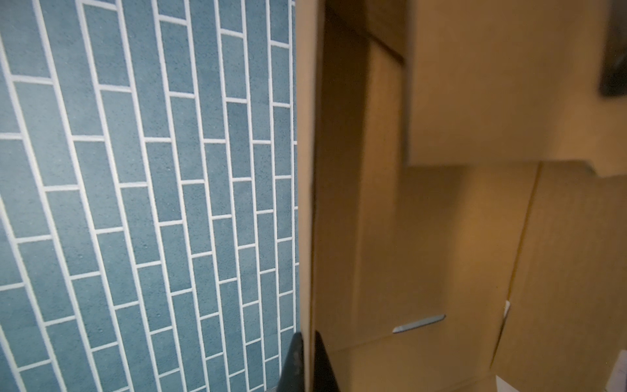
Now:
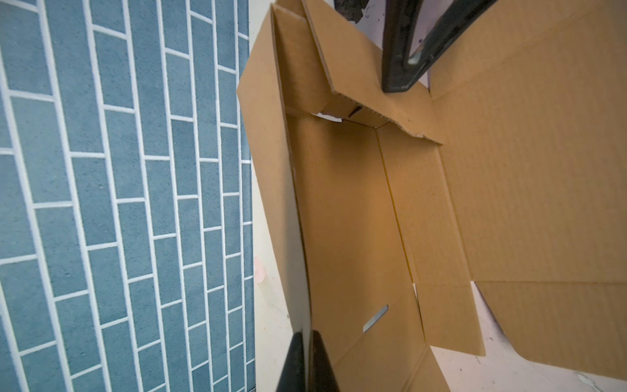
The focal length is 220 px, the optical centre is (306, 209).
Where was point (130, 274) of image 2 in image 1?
[193, 250]
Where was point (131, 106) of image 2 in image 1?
[192, 91]
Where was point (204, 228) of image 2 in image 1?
[257, 211]
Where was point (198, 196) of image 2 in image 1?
[251, 179]
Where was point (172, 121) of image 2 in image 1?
[228, 103]
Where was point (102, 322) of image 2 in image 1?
[171, 290]
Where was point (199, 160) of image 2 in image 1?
[252, 142]
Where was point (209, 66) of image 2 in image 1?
[262, 42]
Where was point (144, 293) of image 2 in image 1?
[204, 269]
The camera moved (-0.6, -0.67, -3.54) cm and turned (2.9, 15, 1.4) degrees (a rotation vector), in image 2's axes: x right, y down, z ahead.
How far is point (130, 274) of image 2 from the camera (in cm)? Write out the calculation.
In image 1: (193, 250)
Lens distortion: small
With the camera's turn undone = (193, 250) rotated by (-2.9, -15, -1.4) degrees = (106, 275)
Shift in x = 106 − 130 = -24 px
Pixels from centre = 106 − 306 = -200 px
Depth = (focal length × move right − pixels from centre × move ahead) ÷ shift = (220 × (-0.6) − (-200) × (-3.54)) ÷ (-24) = (-132 − 708) ÷ (-24) = -840 ÷ (-24) = 35.0 cm
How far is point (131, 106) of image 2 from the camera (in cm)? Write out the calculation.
In image 1: (192, 91)
Lens distortion: small, but non-square pixels can throw off triangulation
Depth ≈ 33.4 cm
